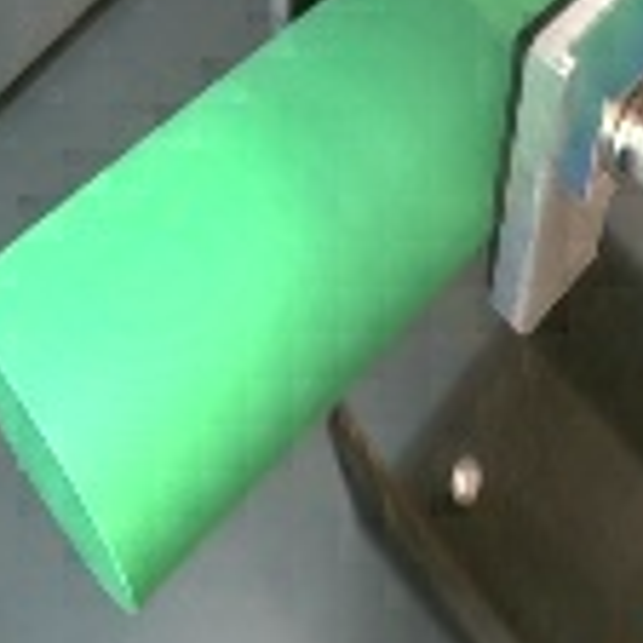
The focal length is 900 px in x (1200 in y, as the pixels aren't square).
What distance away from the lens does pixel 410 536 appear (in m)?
0.244

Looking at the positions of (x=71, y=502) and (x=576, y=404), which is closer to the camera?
(x=71, y=502)

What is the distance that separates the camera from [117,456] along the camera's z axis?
0.337 feet

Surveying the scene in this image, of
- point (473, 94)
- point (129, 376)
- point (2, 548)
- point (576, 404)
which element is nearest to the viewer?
point (129, 376)

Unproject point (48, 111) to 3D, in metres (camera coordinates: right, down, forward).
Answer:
(-0.116, -0.067, 0.390)

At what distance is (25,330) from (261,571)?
215 mm

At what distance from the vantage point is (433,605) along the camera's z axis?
280 millimetres

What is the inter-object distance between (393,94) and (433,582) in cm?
14.6

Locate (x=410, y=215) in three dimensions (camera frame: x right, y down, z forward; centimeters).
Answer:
(1.2, -1.1, 12.4)

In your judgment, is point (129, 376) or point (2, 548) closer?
point (129, 376)

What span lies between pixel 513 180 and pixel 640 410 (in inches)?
7.37

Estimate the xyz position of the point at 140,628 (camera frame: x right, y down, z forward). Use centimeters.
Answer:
(-6.2, 7.9, 31.0)

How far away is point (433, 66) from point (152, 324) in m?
0.050

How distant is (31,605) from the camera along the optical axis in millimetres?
319

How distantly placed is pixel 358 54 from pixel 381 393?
202 mm

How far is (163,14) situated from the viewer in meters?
0.398

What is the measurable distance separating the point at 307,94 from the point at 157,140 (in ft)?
0.068

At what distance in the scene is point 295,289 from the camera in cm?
11.5

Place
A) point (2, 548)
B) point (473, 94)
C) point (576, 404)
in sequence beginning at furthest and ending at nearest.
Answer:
1. point (2, 548)
2. point (576, 404)
3. point (473, 94)

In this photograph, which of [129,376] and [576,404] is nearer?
[129,376]

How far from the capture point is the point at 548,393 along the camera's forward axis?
30.7cm

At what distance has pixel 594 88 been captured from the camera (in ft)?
0.361

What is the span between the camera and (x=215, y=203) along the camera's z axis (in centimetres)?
11.4
